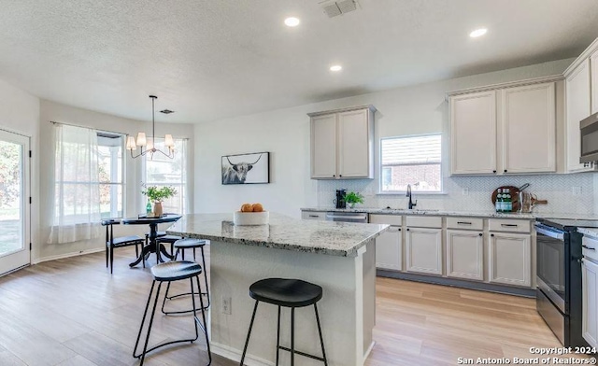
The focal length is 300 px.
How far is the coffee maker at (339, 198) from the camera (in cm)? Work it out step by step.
Opposite edges: (340, 189), (340, 208)
Actual span ≈ 31.1 cm
Span in pixels = 208 - 189 = 19 px
Depth = focal length * actual span / span in pixels = 300 * 31.1 / 19 = 491.1 cm
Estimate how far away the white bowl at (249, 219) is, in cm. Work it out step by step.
Opposite edges: (233, 218), (269, 218)
Actual span ≈ 28.2 cm
Span in pixels = 269 - 233 = 36 px
Depth = focal length * actual span / span in pixels = 300 * 28.2 / 36 = 235.0 cm
